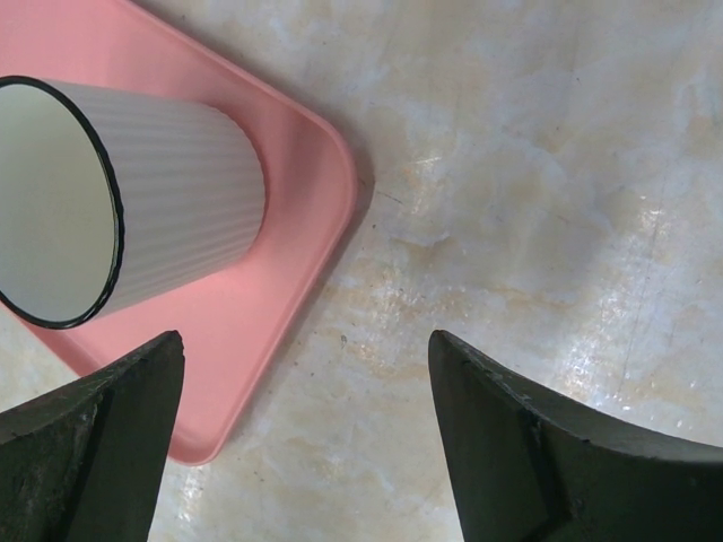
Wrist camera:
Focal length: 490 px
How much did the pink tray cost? I can't tell the tray's price from a photo.
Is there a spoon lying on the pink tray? No, there is no spoon to be seen on the tray.
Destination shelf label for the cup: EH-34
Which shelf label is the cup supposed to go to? The cup should go to the shelf labelled EH-34.
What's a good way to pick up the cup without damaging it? Grip its sides gently
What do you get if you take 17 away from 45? 28
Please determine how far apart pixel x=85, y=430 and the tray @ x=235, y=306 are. 0.182 m.
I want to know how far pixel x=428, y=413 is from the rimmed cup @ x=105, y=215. 0.165 m.
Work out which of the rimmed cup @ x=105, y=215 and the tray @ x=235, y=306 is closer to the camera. The rimmed cup.
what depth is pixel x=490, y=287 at 0.211 m.
